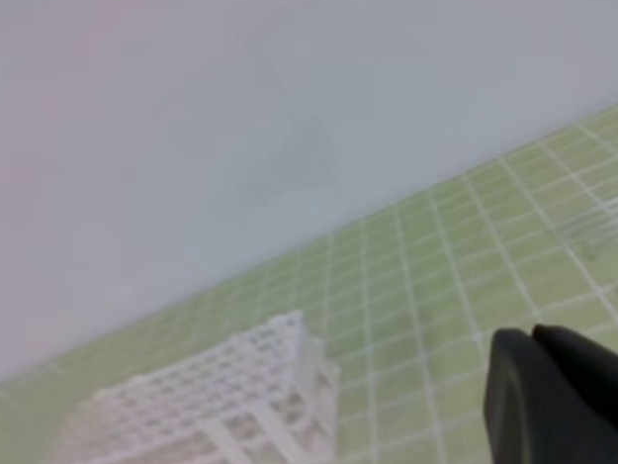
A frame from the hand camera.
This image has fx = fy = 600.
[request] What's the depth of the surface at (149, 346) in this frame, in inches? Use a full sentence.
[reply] The range from the camera to the surface at (149, 346) is 30.8 inches.
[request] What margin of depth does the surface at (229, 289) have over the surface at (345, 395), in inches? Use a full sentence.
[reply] Along the viewing axis, the surface at (229, 289) lies beyond the surface at (345, 395) by 13.4 inches.
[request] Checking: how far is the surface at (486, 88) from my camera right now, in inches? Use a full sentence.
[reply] In camera coordinates, the surface at (486, 88) has a depth of 29.3 inches.
